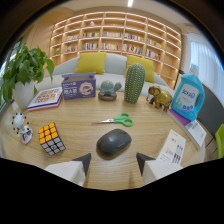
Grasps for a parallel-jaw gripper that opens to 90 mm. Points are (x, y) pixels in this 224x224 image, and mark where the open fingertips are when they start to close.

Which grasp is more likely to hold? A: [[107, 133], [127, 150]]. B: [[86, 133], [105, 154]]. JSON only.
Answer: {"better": "A", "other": "finger_hits_object"}

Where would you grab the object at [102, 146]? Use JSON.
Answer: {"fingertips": [[104, 133], [125, 154]]}

